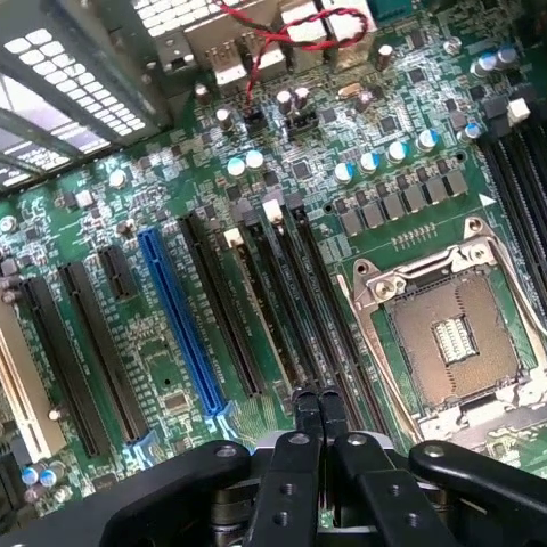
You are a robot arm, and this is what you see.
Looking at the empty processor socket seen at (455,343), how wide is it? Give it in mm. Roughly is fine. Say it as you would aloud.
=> Forty-eight millimetres.
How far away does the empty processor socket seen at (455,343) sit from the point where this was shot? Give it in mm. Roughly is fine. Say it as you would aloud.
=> Two hundred eleven millimetres.
